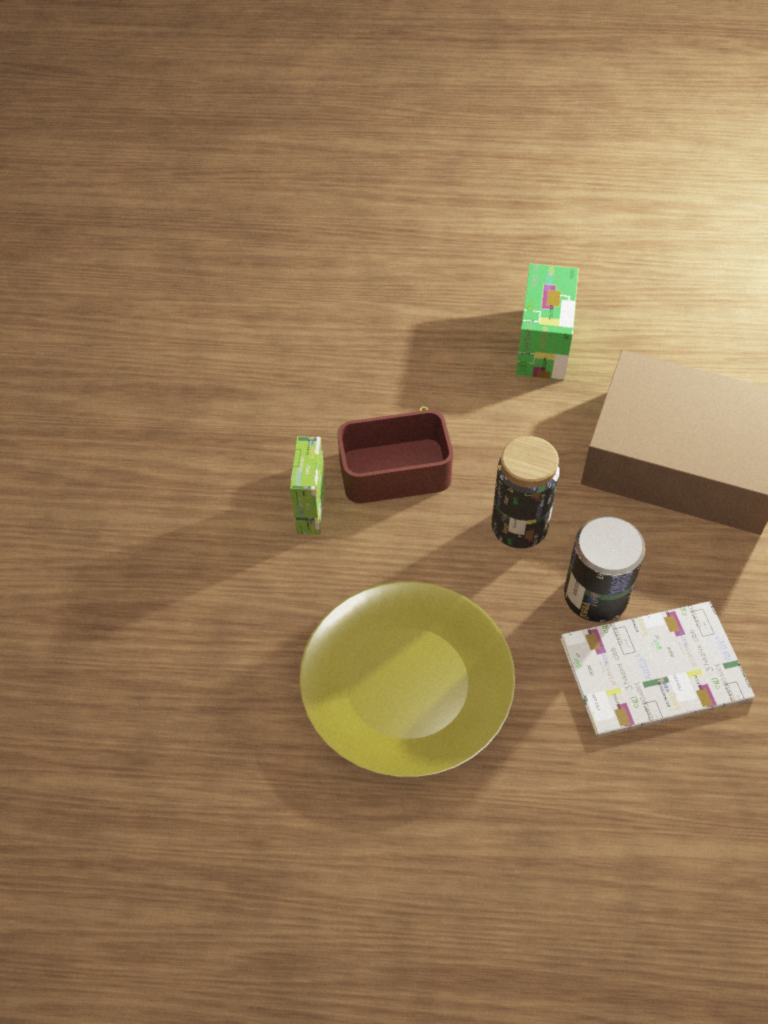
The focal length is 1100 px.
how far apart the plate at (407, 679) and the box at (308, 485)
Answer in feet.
approximately 0.8 ft
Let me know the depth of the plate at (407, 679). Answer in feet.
approximately 3.9 ft
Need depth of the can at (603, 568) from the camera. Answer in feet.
approximately 3.8 ft
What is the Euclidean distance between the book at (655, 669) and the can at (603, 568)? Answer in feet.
approximately 0.4 ft
